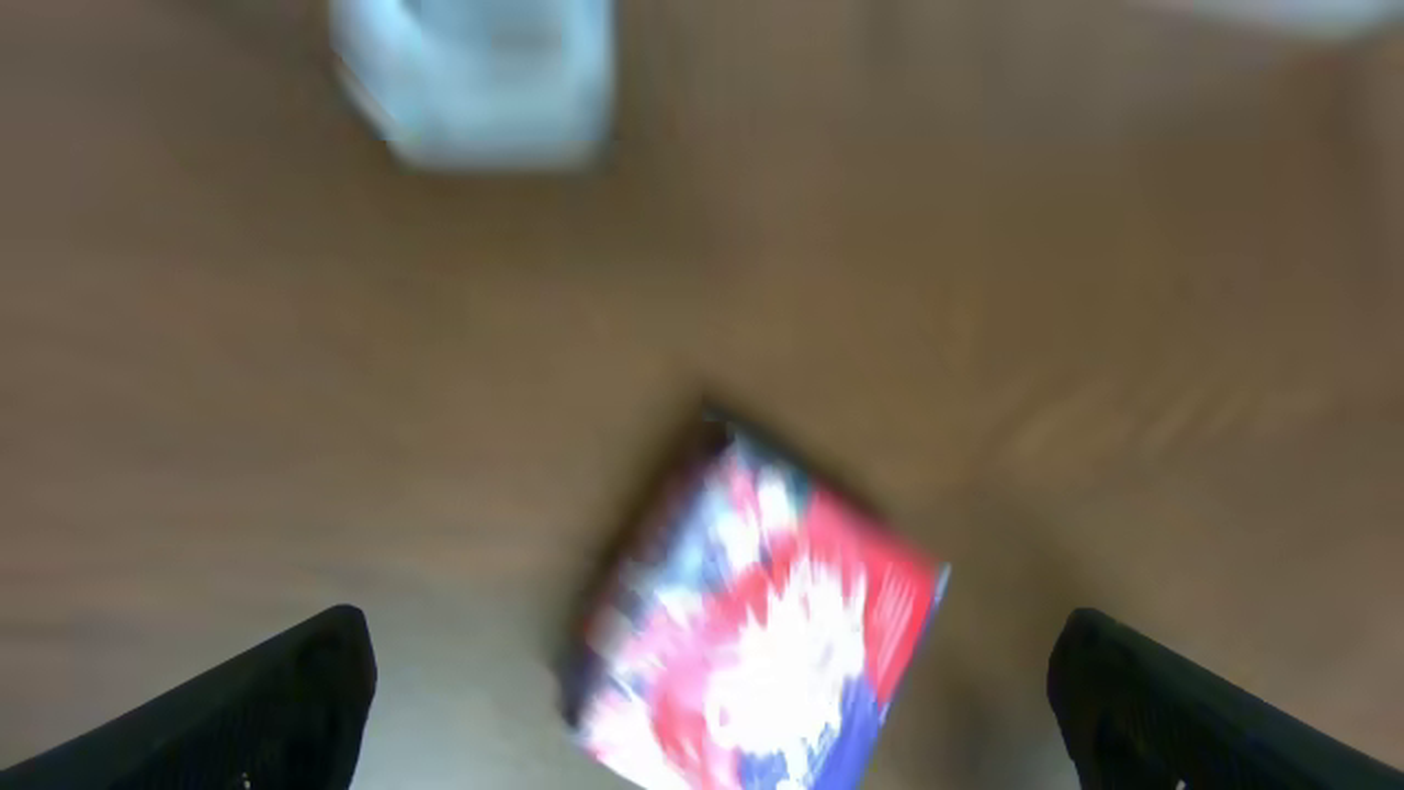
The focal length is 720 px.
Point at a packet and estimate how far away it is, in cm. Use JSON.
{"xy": [757, 639], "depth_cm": 26.4}
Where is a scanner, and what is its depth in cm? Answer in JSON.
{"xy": [472, 77], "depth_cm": 26.0}
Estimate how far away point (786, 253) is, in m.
0.36
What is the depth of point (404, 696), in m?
0.28
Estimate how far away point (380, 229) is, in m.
0.29
